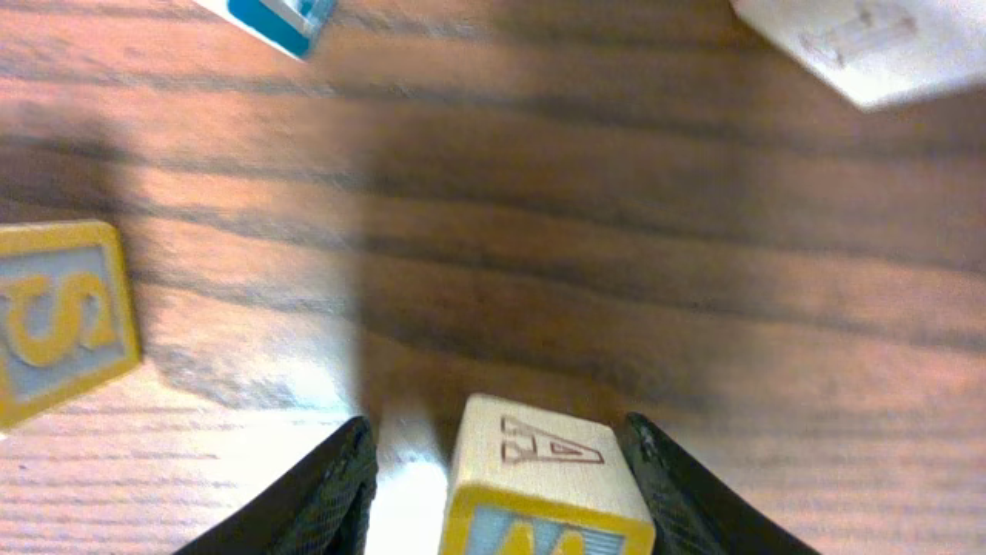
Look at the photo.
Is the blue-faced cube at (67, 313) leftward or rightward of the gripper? left
